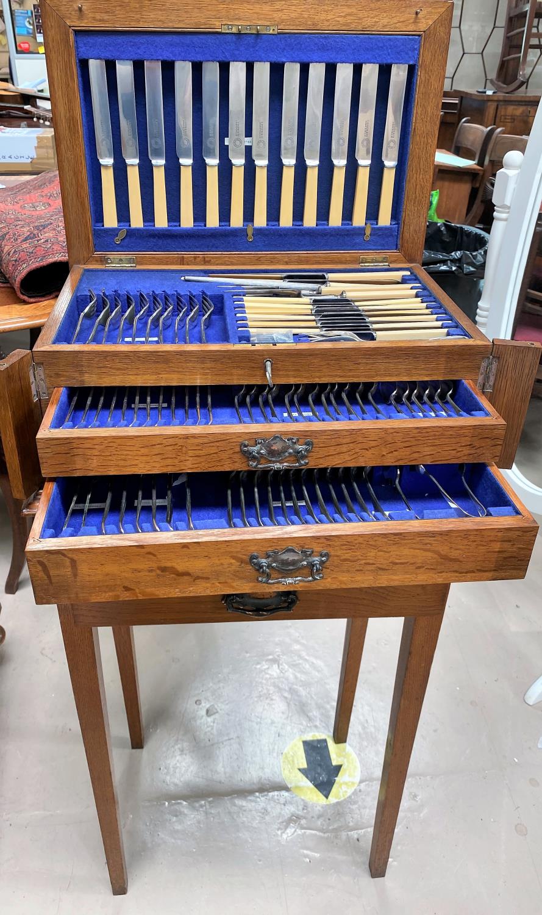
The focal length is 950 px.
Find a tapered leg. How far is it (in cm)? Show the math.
Pixel: (94, 735)
Edge pixels: (67, 604), (122, 892)
Size in pixels = sqrt((122 - 67)**2 + (892 - 604)**2) = 293 px
Physical size ~ 42.7 cm
Depth = focal length * physical size / size in pixels = 950 * 42.7 / 293 = 138.4 cm
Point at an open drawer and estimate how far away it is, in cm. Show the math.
Pixel: (275, 530)
Edge pixels: (30, 541), (534, 523)
Size in pixels = sqrt((534 - 30)**2 + (541 - 523)**2) = 504 px
Physical size ~ 64.5 cm
Depth = focal length * physical size / size in pixels = 950 * 64.5 / 504 = 121.6 cm
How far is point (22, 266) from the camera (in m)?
2.10
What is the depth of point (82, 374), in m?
1.29
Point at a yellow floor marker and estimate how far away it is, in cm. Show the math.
Pixel: (320, 768)
Edge pixels: (282, 755), (358, 782)
Size in pixels = sqrt((358 - 282)**2 + (782 - 755)**2) = 81 px
Physical size ~ 15.7 cm
Depth = focal length * physical size / size in pixels = 950 * 15.7 / 81 = 184.1 cm
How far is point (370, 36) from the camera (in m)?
1.47
